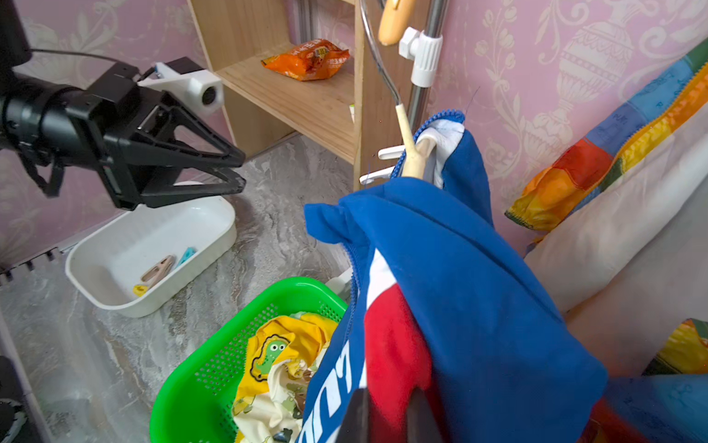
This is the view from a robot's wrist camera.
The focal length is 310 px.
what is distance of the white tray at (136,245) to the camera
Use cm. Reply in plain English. The white tray at (136,245) appears at a camera distance of 63.7 cm.
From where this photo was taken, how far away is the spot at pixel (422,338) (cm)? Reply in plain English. The spot at pixel (422,338) sits 9.2 cm from the camera.
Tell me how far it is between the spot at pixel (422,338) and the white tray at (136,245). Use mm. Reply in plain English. The estimated distance from the white tray at (136,245) to the spot at pixel (422,338) is 697 mm.
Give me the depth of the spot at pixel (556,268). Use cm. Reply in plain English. The spot at pixel (556,268) is at a depth of 39.4 cm.
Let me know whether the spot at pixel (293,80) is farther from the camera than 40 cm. yes
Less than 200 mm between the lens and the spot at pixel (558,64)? no
